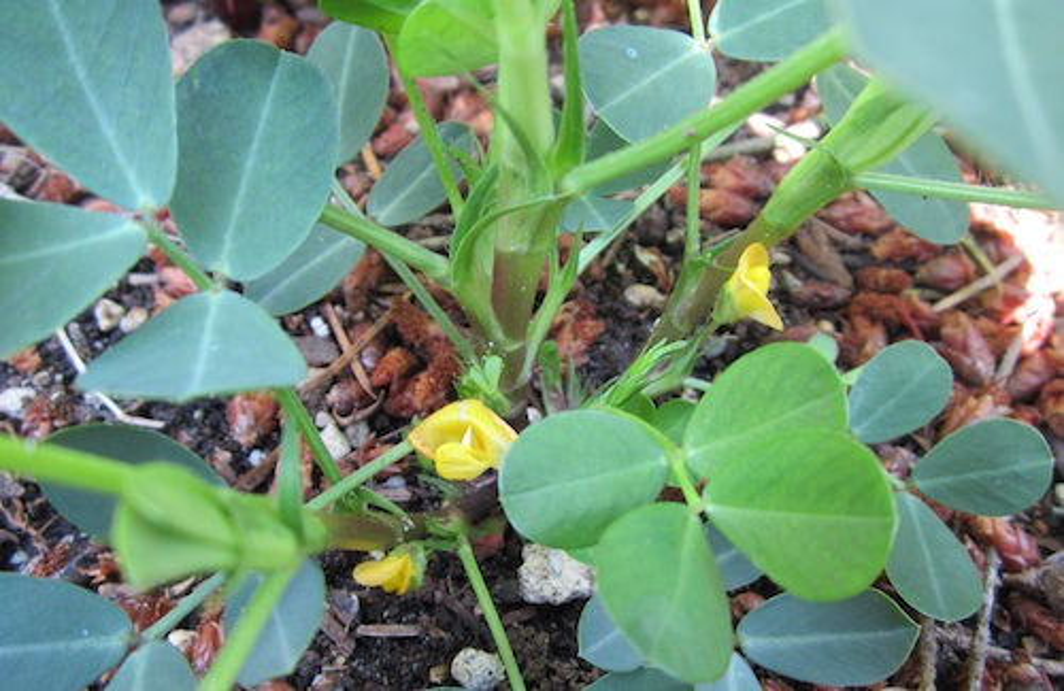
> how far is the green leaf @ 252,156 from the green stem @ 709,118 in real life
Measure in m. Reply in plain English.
The Euclidean distance from the green stem @ 709,118 to the green leaf @ 252,156 measures 0.062 m.
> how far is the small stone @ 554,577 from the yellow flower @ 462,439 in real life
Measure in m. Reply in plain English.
The Euclidean distance from the yellow flower @ 462,439 to the small stone @ 554,577 measures 0.038 m.
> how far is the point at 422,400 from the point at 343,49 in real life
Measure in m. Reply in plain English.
The Euclidean distance from the point at 343,49 to the point at 422,400 measures 0.061 m.
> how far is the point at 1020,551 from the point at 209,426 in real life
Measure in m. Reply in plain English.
The Euclidean distance from the point at 209,426 to the point at 1020,551 measures 0.139 m.
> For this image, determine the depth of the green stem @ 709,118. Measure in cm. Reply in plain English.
From the viewpoint of this photo, the green stem @ 709,118 is 17.3 cm away.
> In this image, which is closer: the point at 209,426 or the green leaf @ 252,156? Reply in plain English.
Weighing the point at 209,426 against the green leaf @ 252,156 for camera distance, the nearer is the green leaf @ 252,156.
